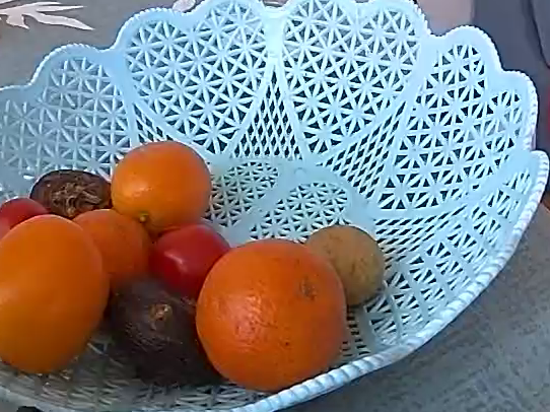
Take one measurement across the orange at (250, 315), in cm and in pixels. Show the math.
Physical size: about 3.6 cm
Opposite edges: (197, 315), (345, 315)
Size in pixels = 345 - 197 = 148 px
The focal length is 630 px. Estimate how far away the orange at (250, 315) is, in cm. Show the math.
Depth = focal length * physical size / size in pixels = 630 * 3.6 / 148 = 15.3 cm
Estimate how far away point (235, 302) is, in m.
0.148
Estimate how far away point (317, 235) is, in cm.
19.7
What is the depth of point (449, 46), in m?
0.229
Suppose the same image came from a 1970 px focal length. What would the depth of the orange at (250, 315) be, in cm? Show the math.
Depth = focal length * physical size / size in pixels = 1970 * 3.6 / 148 = 47.9 cm
